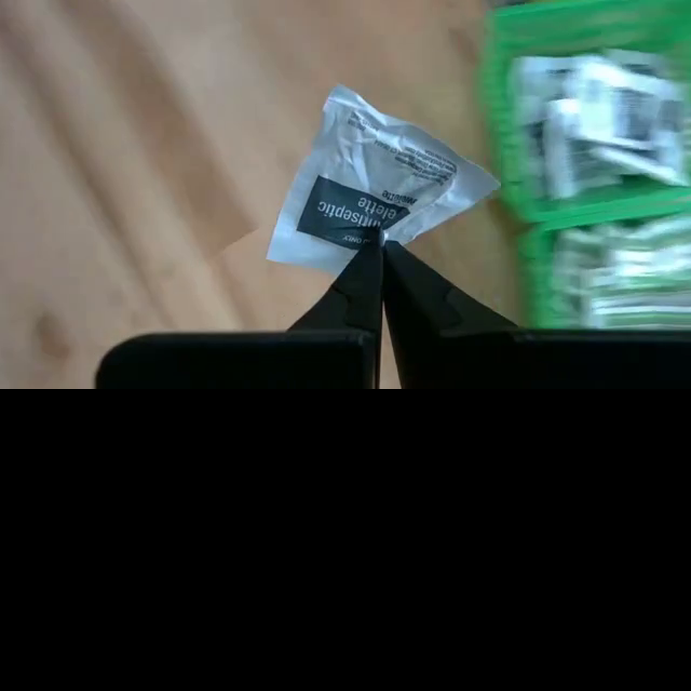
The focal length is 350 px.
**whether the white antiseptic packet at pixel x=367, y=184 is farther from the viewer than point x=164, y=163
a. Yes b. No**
b. No

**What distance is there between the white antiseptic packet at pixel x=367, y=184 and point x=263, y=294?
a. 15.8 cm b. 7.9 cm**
a. 15.8 cm

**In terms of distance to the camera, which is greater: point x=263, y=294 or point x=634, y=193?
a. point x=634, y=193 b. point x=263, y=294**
b. point x=263, y=294

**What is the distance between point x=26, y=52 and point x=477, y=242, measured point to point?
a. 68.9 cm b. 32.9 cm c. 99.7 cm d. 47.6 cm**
b. 32.9 cm

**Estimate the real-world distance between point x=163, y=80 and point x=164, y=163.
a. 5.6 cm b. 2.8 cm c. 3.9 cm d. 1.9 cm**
a. 5.6 cm

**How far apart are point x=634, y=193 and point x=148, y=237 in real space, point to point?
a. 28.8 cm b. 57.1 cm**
a. 28.8 cm

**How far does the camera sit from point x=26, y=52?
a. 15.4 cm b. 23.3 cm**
b. 23.3 cm

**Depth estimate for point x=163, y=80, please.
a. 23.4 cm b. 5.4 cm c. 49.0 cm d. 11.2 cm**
a. 23.4 cm

